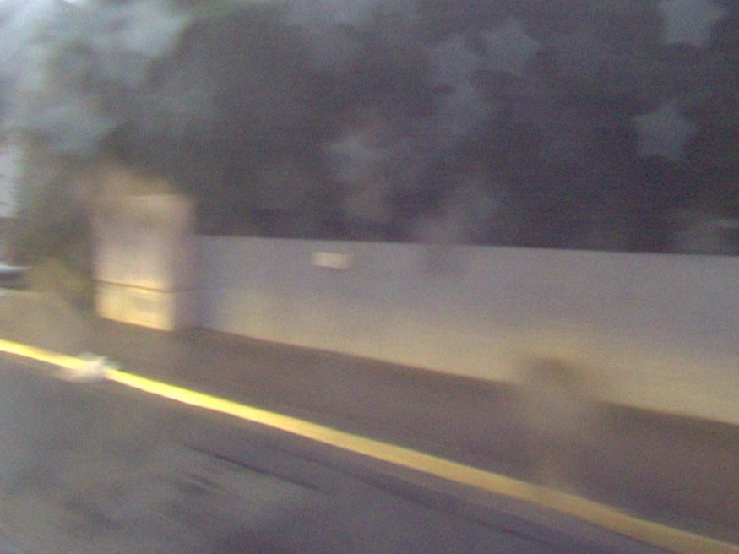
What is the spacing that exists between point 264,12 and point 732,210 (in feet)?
14.9

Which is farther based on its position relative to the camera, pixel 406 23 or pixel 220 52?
pixel 220 52

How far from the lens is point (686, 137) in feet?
16.1

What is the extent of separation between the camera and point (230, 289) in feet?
28.2

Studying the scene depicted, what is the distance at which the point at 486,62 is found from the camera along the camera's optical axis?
19.0ft

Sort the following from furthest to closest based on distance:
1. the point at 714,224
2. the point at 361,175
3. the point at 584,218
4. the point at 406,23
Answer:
the point at 361,175 → the point at 406,23 → the point at 584,218 → the point at 714,224

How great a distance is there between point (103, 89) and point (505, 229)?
243 inches

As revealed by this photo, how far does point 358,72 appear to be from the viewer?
671cm

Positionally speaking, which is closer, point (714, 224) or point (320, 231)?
point (714, 224)

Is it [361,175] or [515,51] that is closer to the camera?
[515,51]

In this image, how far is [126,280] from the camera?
31.0 feet

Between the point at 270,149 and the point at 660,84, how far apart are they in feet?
12.6

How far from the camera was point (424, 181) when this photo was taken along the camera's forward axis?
6.50 meters

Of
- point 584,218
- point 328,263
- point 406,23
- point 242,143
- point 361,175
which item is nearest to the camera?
point 584,218

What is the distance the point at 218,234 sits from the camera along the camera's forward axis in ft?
28.8

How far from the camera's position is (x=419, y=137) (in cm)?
644

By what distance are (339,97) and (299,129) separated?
544 millimetres

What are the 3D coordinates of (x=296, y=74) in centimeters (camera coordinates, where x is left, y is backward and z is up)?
(62, -718, 170)

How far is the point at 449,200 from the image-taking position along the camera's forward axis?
6.36 m

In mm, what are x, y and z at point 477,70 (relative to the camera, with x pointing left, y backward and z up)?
(-770, -5859, 1425)

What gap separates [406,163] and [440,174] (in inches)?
13.4

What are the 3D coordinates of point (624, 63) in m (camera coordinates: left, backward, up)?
(-1.56, -4.98, 1.26)

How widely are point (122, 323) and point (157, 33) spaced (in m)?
3.11
